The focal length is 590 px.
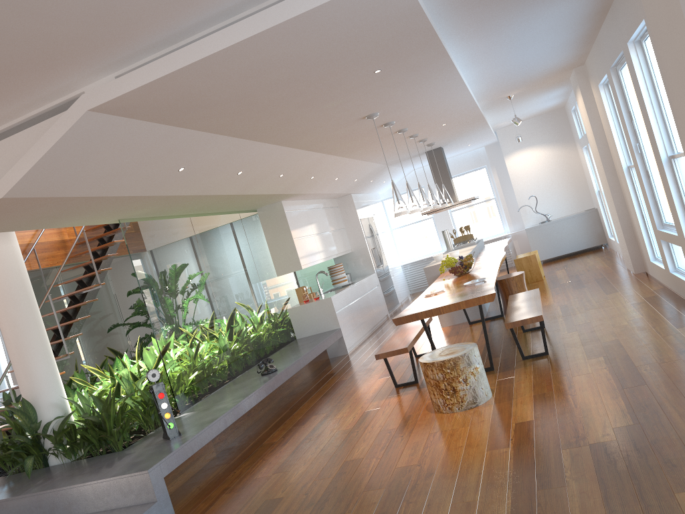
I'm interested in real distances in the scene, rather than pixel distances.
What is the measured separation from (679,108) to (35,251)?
700 centimetres

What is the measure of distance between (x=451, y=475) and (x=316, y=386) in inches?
136

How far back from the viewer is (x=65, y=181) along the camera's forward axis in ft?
12.3

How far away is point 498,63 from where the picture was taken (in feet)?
19.4

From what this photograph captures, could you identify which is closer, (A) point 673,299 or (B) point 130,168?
(B) point 130,168

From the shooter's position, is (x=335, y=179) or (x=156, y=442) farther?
(x=335, y=179)

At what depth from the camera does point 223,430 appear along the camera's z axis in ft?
17.7

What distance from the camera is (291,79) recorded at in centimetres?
378

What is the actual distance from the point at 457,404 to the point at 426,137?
15.6ft

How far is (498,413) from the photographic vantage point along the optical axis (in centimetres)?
410

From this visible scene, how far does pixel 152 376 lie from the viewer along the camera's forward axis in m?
4.68

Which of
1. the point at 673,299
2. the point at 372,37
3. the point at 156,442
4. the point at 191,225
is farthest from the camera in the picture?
the point at 191,225

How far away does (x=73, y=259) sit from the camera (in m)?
8.01

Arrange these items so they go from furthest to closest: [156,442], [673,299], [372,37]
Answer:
1. [673,299]
2. [156,442]
3. [372,37]

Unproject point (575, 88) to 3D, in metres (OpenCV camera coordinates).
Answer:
(3.09, -2.23, 7.85)

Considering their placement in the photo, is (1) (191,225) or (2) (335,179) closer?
(1) (191,225)

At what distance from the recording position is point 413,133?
7516 millimetres

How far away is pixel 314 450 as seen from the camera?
4.50 metres

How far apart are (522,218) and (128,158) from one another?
906cm

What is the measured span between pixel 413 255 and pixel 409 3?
10.0 m

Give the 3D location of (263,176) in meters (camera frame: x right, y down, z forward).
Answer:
(-0.83, -0.85, 6.27)

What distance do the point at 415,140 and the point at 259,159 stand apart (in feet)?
10.5

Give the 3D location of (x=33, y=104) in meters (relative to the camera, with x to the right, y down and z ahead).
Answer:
(-1.76, -0.87, 3.38)
